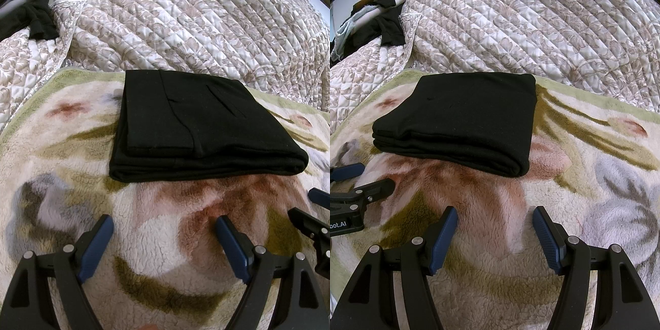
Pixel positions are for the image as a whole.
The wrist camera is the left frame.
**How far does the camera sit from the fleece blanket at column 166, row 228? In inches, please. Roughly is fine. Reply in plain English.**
Approximately 4 in.

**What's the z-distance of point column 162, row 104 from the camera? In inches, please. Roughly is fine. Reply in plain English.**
Somewhere near 6 in.

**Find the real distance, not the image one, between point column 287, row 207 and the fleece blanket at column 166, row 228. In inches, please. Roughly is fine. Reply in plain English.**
Around 5 in.

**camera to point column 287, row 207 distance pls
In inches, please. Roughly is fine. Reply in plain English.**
It's 5 in away.

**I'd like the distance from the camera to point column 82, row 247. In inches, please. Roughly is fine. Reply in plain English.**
That's 3 in.

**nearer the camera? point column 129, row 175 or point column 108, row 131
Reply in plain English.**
Point column 129, row 175, it seems.

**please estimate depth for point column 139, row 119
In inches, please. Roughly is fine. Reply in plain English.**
Estimated at 5 in.

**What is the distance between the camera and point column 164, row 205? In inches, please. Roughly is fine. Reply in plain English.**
I'd say 5 in.

